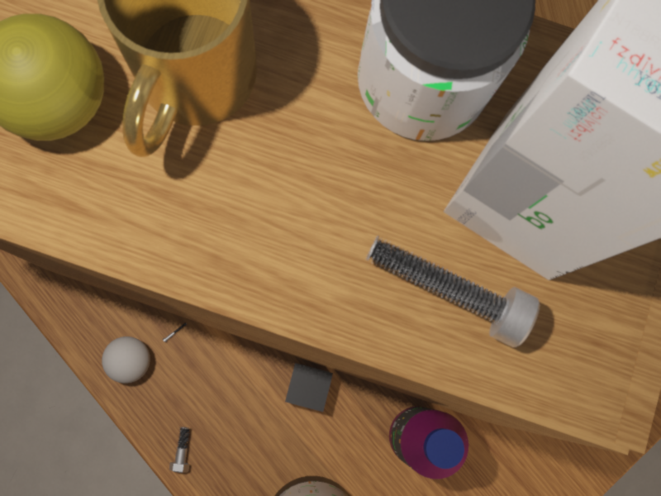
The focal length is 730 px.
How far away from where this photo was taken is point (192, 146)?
42.9cm

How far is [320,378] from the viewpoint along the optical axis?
67.0 centimetres

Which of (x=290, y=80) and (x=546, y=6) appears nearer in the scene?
(x=290, y=80)

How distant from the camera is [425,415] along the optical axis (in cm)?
61.3

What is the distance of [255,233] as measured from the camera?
16.60 inches

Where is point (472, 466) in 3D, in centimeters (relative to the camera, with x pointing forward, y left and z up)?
(69.8, -13.5, -20.8)

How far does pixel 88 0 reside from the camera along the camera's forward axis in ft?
1.447

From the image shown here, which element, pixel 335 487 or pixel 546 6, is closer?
pixel 335 487

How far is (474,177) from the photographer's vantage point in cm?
35.6

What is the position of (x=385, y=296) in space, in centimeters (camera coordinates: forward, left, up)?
(41.9, -3.1, -2.8)

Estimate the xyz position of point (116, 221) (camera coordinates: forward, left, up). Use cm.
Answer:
(41.9, 12.2, 1.5)

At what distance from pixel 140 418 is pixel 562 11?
21.11 inches

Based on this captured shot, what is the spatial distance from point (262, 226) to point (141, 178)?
0.075 meters

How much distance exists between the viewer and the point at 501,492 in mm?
696

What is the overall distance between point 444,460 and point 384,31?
13.96 inches

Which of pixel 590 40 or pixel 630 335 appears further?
pixel 630 335

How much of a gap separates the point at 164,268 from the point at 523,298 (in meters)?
0.199

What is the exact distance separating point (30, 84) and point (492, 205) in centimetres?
23.9

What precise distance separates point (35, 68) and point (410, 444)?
1.333 feet

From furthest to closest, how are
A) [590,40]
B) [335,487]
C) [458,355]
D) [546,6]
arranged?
1. [546,6]
2. [335,487]
3. [458,355]
4. [590,40]

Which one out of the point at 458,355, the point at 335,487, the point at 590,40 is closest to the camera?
the point at 590,40

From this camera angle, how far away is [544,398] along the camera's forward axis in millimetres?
414

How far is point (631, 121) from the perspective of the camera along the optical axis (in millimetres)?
236
